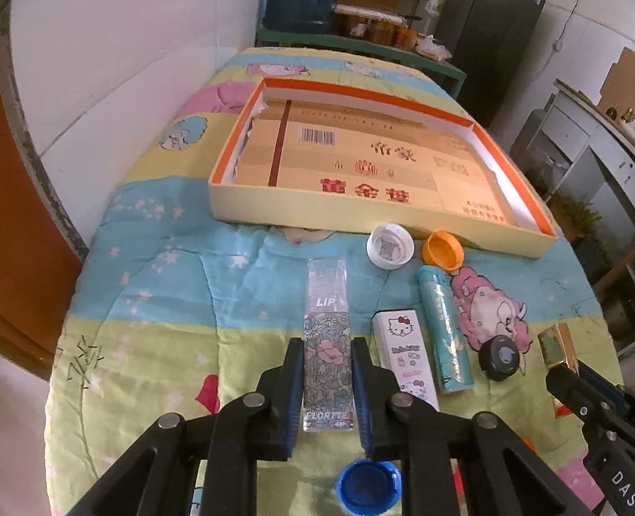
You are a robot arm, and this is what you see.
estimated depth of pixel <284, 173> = 22 centimeters
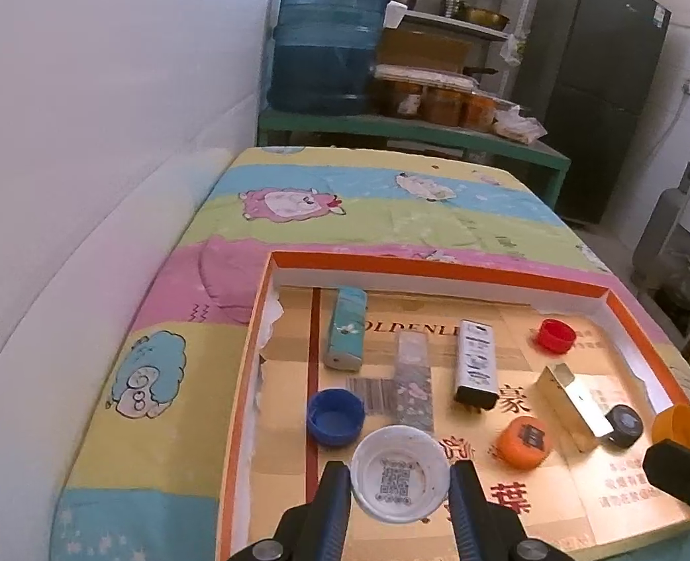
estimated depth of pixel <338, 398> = 21 centimeters
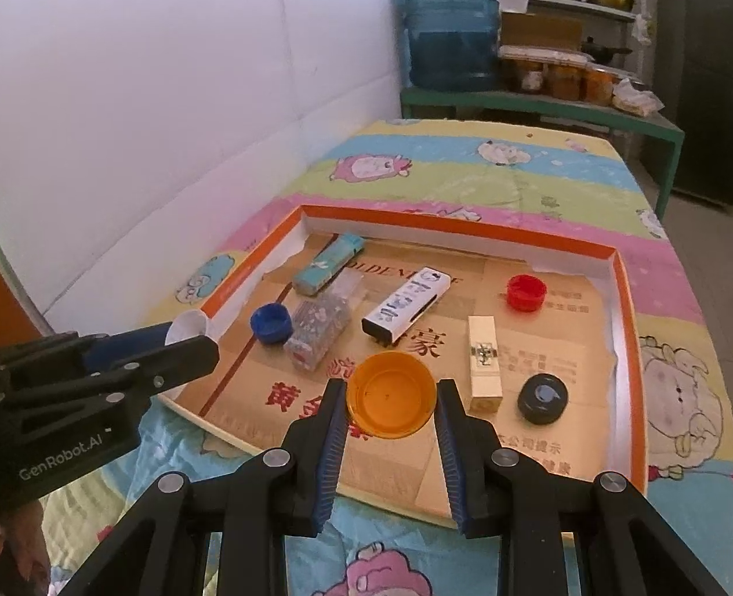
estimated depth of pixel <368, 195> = 41 centimeters
